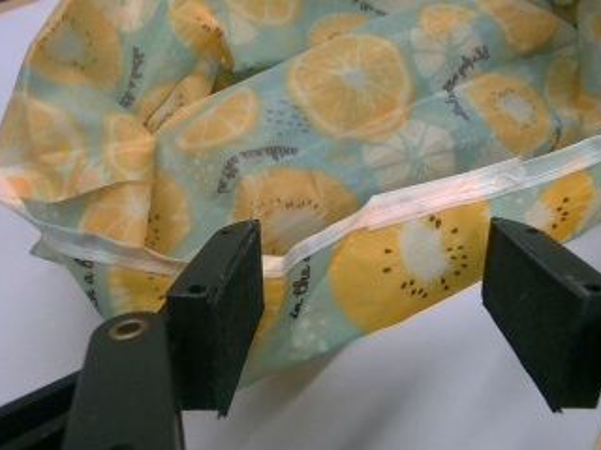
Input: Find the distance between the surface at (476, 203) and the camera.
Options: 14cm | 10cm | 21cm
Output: 10cm
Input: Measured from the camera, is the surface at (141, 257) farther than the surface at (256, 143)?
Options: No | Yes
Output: No
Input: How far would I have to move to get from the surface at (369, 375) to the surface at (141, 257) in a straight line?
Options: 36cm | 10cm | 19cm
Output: 10cm
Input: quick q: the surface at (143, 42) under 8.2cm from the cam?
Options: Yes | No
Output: No
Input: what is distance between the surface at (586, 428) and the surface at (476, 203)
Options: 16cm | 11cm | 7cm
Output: 11cm
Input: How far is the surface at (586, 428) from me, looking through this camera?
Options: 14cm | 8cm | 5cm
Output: 14cm
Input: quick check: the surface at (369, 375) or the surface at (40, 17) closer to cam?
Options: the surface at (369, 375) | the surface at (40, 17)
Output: the surface at (369, 375)
